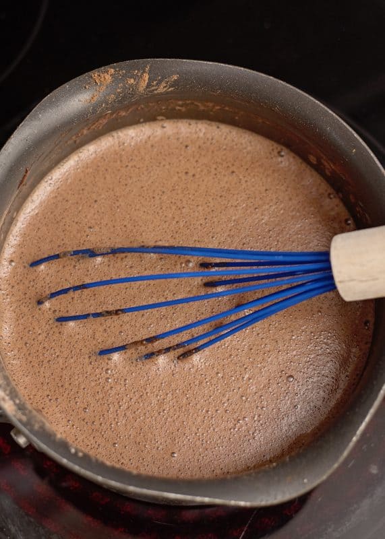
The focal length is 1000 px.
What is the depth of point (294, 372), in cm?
43.5
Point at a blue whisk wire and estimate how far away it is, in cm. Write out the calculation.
Pixel: (251, 267)
Endpoints: (38, 302), (332, 280)
Size in the image = √((332 − 38)² + (302 − 280)²) = 295 px
Physical size ≈ 12.5 cm
Depth = focal length × physical size ÷ size in the image = 1000 × 12.5 ÷ 295 = 42.4 cm
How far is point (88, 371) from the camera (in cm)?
43.2
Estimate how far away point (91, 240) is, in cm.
44.8
